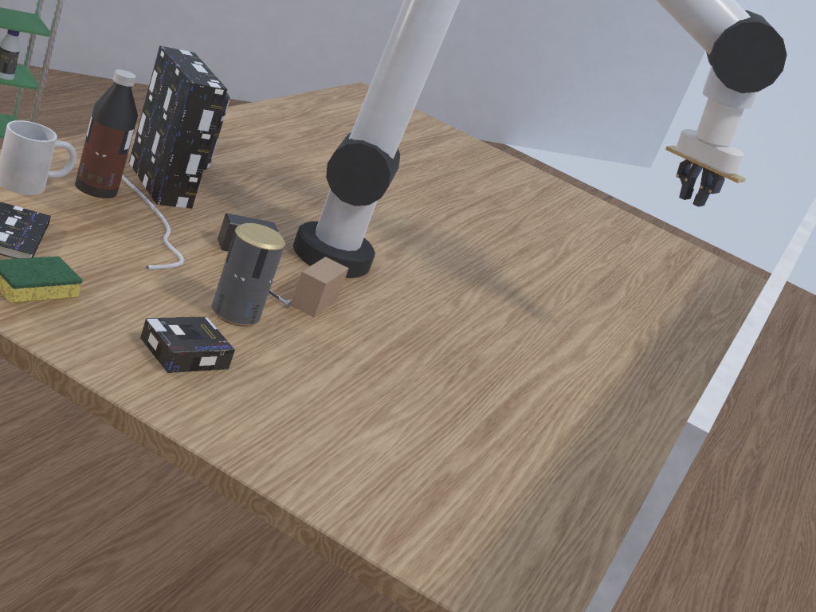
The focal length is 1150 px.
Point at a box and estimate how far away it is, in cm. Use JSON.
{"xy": [177, 127], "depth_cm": 169.5}
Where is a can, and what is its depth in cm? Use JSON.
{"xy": [248, 274], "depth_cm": 146.3}
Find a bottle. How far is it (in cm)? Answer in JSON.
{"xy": [108, 139], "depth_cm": 165.6}
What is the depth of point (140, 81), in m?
4.88
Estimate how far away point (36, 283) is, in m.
1.36
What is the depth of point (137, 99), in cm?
470.2
